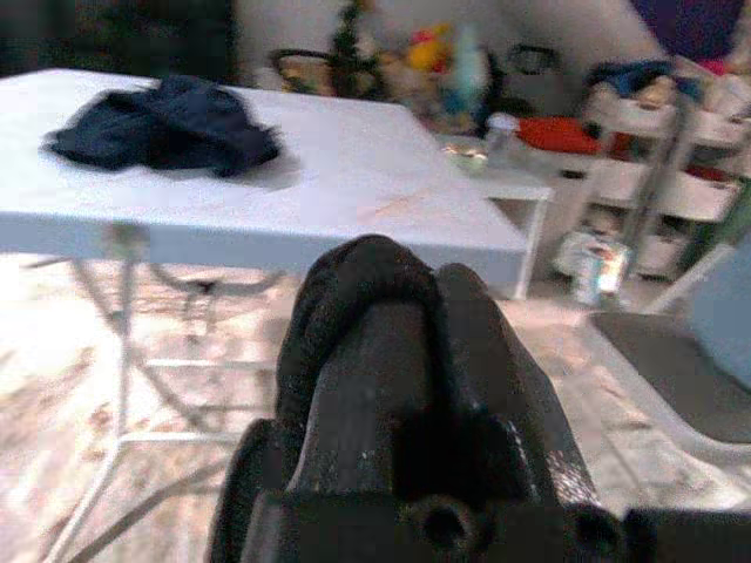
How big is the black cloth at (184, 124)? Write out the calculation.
Real size: about 20.1 cm
Endpoints: (76, 118), (270, 130)
Apparent size = sqrt((270 - 76)^2 + (130 - 118)^2) = 194 px
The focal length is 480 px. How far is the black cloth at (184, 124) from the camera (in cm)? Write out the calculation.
Distance from the camera = focal length * real size / apparent size = 480 * 20.1 / 194 = 49.7 cm
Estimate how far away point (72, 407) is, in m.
1.11
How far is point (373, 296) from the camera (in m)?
0.07
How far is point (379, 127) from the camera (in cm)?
83.9
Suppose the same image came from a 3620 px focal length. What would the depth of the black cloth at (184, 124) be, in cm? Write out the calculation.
Distance from the camera = focal length * real size / apparent size = 3620 * 20.1 / 194 = 375.1 cm
